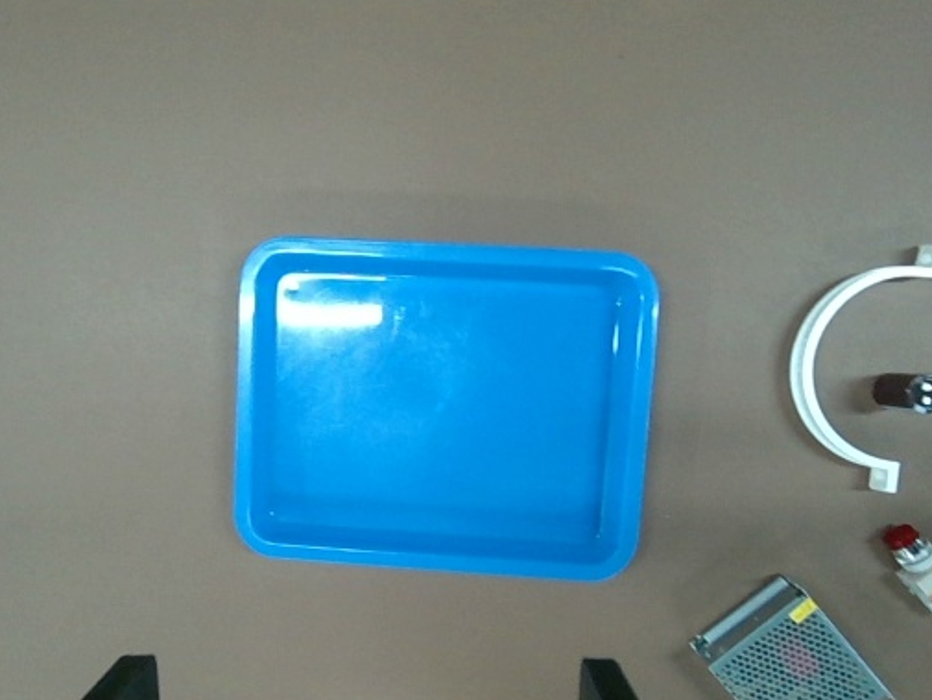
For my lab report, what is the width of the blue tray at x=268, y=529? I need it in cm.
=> approx. 33.6 cm
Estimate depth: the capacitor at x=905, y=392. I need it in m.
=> approx. 0.542 m
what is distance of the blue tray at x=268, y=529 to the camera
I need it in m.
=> approx. 0.610 m
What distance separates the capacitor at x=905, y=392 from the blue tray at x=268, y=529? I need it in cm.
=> approx. 51.7 cm
